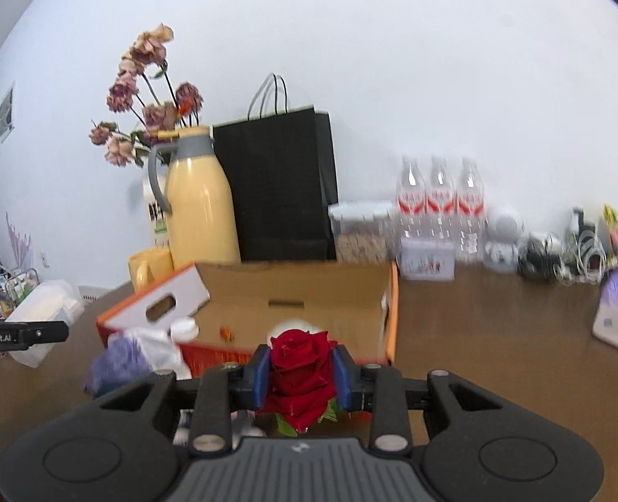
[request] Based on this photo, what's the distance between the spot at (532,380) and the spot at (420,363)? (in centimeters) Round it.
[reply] Around 13 cm, point to point.
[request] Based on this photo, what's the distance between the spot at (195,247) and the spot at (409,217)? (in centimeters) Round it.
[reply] Around 42 cm, point to point.
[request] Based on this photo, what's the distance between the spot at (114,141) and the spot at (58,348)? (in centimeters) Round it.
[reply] Around 46 cm, point to point.
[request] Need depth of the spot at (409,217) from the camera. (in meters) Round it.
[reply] Roughly 0.60 m from the viewpoint.
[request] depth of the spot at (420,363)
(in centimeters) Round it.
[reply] Close to 31 cm.
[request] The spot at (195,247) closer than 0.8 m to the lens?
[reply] yes
